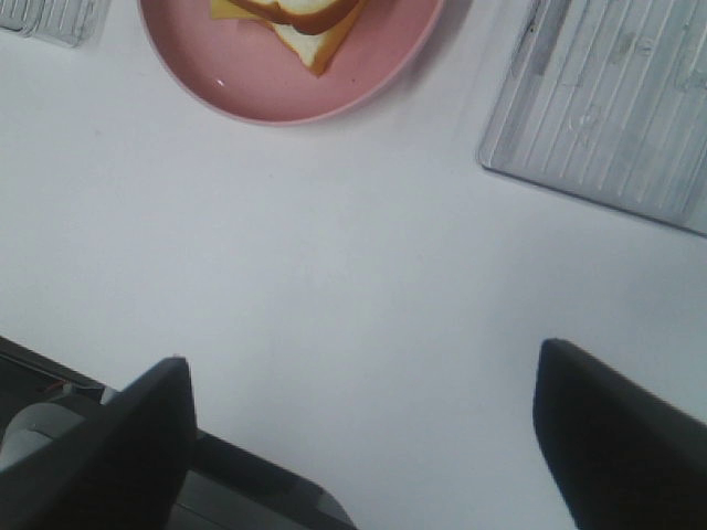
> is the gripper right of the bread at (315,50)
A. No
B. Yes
B. Yes
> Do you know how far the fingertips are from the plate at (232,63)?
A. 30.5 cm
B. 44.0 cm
A. 30.5 cm
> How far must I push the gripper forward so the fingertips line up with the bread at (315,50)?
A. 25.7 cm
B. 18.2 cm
A. 25.7 cm
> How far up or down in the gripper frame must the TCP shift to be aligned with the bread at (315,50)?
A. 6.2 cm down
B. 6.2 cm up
B. 6.2 cm up
